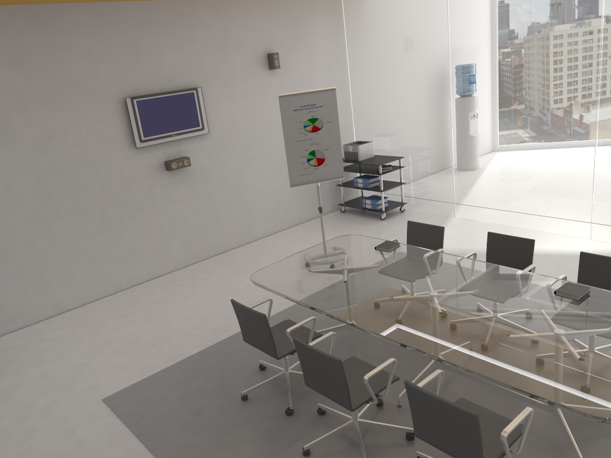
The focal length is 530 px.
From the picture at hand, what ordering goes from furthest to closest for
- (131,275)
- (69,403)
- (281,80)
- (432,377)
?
1. (281,80)
2. (131,275)
3. (69,403)
4. (432,377)

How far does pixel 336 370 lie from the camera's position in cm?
307

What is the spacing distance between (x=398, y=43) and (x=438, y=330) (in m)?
5.34

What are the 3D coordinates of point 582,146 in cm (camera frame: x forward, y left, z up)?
(605, -316, 94)

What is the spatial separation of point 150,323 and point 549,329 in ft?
12.8

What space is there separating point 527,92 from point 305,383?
4739 mm

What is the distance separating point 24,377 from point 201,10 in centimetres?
463

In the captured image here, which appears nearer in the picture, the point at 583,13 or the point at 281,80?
the point at 583,13

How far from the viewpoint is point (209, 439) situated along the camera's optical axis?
3.69m

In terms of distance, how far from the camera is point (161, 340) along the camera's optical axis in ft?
16.9

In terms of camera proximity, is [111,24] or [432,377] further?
[111,24]

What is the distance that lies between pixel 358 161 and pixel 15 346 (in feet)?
16.8

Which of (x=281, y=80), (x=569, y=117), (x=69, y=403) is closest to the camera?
(x=69, y=403)

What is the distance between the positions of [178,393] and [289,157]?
292 centimetres

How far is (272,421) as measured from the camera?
3.80 meters

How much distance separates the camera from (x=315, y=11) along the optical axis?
25.5ft

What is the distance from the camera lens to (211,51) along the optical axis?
22.2 feet

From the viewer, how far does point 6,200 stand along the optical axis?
552 centimetres

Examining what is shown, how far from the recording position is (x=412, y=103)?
25.1 ft

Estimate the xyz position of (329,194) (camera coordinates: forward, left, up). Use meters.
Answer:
(8.55, -0.38, 0.56)

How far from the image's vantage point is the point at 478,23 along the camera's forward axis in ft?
21.5

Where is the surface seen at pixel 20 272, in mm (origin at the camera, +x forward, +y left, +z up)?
(5711, 3075, -473)

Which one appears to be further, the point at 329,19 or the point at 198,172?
the point at 329,19
